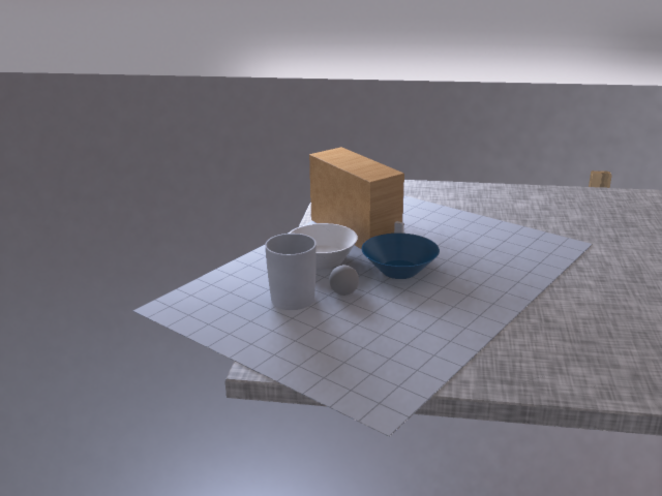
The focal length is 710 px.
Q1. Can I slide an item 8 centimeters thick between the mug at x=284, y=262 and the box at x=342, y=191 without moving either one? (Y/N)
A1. Y

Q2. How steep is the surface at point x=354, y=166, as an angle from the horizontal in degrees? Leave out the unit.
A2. 0

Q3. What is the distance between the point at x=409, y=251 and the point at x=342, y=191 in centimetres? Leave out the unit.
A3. 15

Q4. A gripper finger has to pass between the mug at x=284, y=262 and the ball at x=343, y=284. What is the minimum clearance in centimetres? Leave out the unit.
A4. 2

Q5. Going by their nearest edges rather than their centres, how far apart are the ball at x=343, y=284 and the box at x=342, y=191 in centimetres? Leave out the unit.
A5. 11

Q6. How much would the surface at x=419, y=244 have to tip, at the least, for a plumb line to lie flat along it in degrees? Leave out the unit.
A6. 40

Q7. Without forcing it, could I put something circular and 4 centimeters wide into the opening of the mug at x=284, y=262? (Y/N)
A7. Y

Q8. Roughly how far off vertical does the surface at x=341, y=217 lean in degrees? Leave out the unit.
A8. 0

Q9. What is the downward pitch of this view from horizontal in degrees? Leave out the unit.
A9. 26

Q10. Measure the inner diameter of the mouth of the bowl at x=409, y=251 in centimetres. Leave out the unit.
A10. 11

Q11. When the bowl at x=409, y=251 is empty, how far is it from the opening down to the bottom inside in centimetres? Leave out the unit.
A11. 3

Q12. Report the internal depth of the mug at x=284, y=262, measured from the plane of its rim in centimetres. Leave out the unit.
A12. 8

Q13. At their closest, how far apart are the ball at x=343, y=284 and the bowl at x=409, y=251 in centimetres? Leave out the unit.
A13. 3

